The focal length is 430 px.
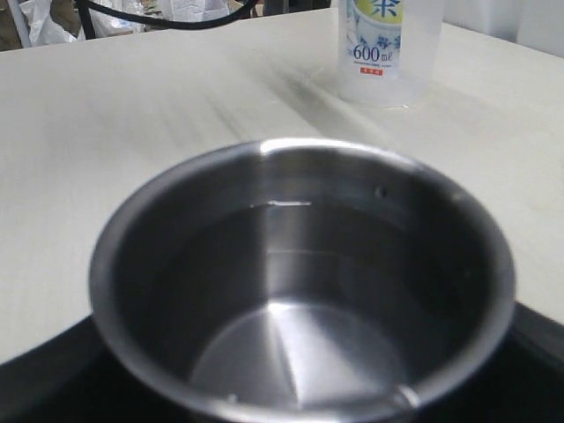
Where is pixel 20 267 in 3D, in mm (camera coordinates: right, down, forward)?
(-120, 34, 201)

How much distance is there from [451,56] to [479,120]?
14.6 cm

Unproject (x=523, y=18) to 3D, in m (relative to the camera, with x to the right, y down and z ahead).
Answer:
(0.246, -0.178, 0.446)

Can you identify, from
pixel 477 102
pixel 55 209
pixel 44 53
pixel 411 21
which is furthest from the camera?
pixel 44 53

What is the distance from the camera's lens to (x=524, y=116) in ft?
1.040

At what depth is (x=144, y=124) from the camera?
0.323 m

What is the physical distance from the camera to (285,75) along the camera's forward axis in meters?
0.402

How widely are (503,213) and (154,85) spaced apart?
11.79 inches

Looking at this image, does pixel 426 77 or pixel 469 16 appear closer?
pixel 426 77

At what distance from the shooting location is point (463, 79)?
0.381 m

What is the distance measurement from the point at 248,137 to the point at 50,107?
0.172 meters

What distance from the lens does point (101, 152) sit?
0.289 meters

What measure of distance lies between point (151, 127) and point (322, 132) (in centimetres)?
12.5

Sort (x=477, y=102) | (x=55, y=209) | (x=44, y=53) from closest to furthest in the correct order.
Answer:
(x=55, y=209) < (x=477, y=102) < (x=44, y=53)

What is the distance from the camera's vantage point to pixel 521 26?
1.480 feet

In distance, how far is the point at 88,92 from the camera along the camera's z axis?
37.9cm

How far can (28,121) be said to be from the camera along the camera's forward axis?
1.092ft

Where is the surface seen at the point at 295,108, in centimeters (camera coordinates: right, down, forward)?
(1.1, -6.6, 34.1)

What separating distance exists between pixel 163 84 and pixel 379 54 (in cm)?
19.2

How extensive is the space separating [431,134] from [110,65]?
12.43 inches

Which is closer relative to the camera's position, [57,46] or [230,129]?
[230,129]

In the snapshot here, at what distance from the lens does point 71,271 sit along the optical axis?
198mm

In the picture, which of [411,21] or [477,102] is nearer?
[411,21]
